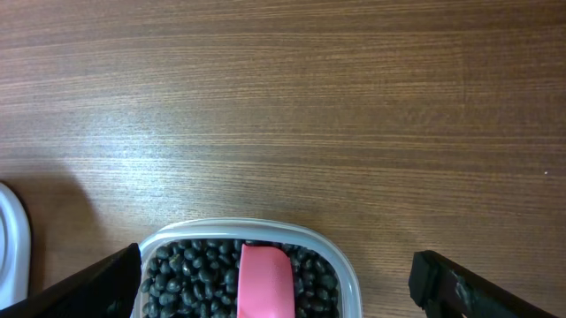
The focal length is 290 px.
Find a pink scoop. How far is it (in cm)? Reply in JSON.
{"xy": [266, 297], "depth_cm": 17.7}
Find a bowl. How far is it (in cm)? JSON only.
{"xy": [223, 228], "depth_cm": 19.3}
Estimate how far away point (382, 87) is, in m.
0.248
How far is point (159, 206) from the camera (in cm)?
28.2
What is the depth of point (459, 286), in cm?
7.4
